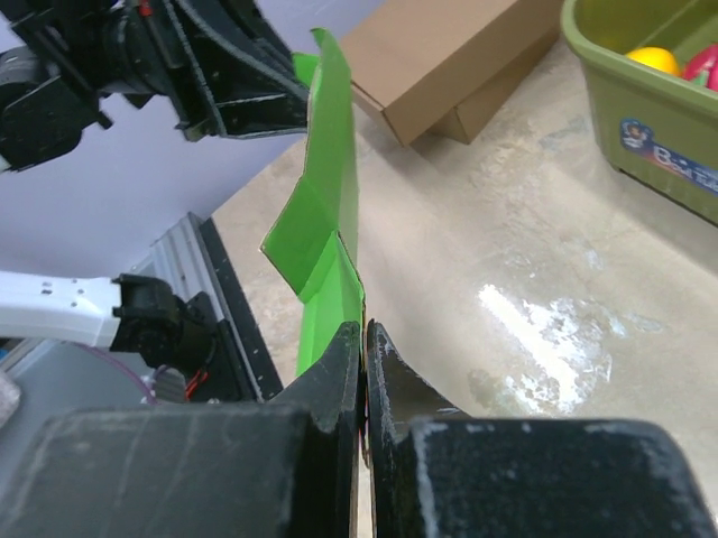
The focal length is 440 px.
<question>Looking at this photo, what's the depth of point 209,133?</question>
<answer>about 11.5 inches</answer>
<question>Looking at this photo, what's the depth of point 177,86?</question>
<answer>about 10.6 inches</answer>
<question>Looking at this photo, what's the depth of point 66,57?</question>
<answer>about 11.5 inches</answer>
